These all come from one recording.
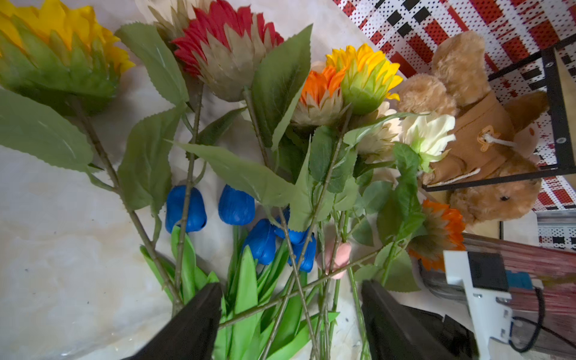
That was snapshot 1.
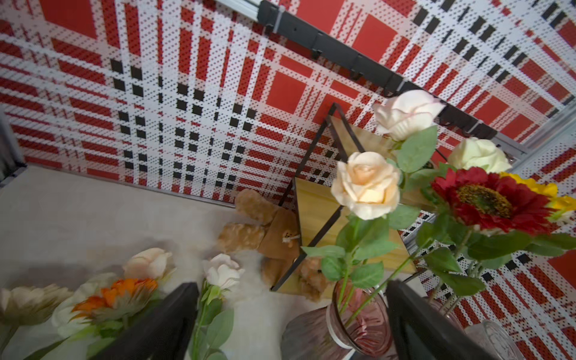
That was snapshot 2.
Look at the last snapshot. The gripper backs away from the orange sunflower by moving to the right.
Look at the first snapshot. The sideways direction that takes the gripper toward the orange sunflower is right.
